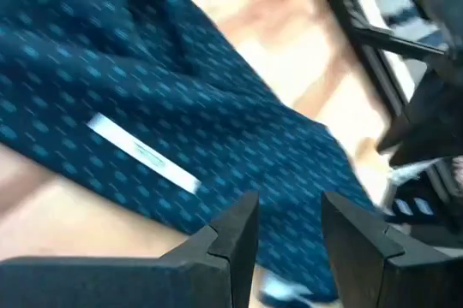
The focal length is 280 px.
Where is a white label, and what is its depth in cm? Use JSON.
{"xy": [100, 124], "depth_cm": 19.4}
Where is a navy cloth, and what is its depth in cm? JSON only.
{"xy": [129, 60], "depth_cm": 20.2}
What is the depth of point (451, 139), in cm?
20.1
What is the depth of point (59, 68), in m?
0.177
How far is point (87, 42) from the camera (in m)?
0.197
